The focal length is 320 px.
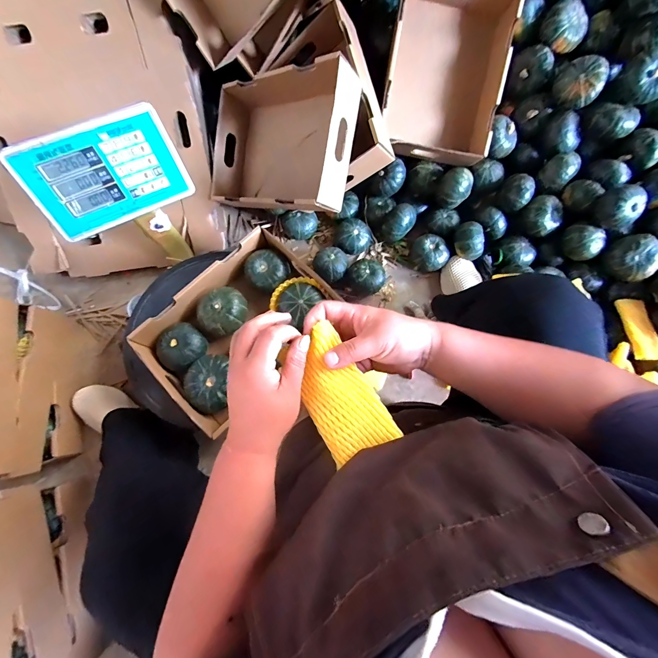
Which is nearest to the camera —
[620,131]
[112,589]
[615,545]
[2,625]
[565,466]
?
[615,545]

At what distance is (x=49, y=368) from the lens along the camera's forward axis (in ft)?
2.281

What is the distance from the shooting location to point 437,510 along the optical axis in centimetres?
18.5

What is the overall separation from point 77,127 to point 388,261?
0.676 metres

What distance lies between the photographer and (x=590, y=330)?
370 mm

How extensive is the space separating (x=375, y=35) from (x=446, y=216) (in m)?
0.459

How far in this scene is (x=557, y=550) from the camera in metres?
0.149

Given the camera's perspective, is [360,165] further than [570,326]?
Yes

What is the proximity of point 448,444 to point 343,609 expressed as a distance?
11.6 cm

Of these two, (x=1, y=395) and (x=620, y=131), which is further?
(x=620, y=131)

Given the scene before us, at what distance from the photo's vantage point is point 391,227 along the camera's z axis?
31.31 inches

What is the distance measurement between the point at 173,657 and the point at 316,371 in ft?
0.768

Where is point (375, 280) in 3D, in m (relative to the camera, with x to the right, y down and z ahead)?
(0.116, -0.120, 0.788)

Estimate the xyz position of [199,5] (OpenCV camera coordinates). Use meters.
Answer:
(-0.277, -0.693, 0.679)

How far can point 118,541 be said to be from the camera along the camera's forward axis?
416 mm

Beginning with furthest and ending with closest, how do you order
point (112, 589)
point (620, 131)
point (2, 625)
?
point (620, 131)
point (2, 625)
point (112, 589)

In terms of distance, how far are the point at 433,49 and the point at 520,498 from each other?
3.097 ft

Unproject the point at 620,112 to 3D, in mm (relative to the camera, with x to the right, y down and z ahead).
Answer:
(653, -485, 710)

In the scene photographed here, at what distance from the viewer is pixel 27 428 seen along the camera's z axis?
2.091 feet

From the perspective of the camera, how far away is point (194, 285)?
631mm

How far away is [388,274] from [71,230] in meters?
0.677

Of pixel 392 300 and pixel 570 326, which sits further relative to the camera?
pixel 392 300

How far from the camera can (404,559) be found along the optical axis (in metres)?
0.164
